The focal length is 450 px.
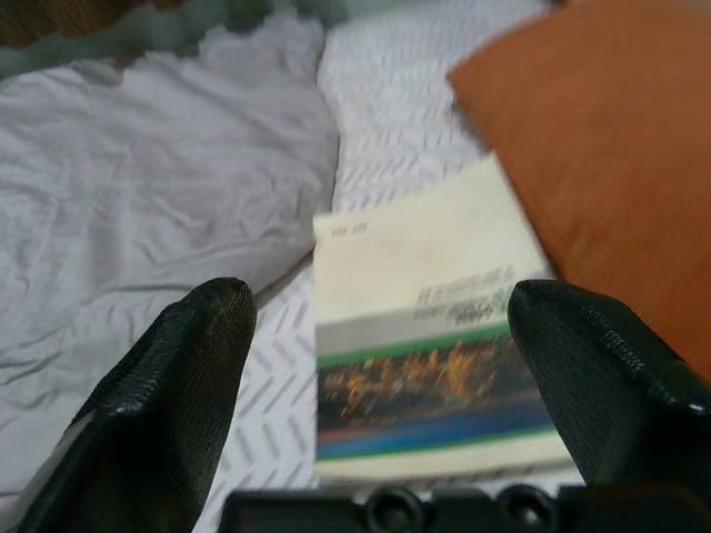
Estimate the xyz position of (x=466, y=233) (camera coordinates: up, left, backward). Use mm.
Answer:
(27, -104, -414)

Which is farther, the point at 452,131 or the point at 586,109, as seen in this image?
the point at 452,131

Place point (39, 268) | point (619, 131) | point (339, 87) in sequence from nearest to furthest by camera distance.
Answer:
1. point (619, 131)
2. point (39, 268)
3. point (339, 87)

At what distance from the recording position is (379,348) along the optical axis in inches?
13.84

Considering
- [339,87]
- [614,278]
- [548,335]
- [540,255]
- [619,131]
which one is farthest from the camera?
[339,87]

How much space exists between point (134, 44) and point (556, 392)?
42.45 inches

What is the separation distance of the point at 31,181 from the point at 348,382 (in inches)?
24.07

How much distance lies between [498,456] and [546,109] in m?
0.280

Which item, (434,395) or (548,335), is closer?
(548,335)

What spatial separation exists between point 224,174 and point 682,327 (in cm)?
48.9

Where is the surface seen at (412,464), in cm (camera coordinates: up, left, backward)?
(-13.1, -3.8, -28.9)

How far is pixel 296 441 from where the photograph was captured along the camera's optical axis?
0.319 meters

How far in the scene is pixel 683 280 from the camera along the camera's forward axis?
235 millimetres

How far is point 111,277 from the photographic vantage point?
0.458m

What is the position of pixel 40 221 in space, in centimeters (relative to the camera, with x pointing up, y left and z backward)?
(5.3, 40.4, -57.6)

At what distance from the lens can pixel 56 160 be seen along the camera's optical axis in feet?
2.279

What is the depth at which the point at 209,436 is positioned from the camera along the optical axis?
0.244 ft

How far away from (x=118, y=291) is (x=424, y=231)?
282 millimetres

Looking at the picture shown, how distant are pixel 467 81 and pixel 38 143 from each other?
0.697 m

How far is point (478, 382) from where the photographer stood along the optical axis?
1.035 ft

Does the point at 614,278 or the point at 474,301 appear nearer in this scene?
the point at 614,278

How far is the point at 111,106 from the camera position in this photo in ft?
2.611

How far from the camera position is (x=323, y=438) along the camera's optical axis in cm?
31.3
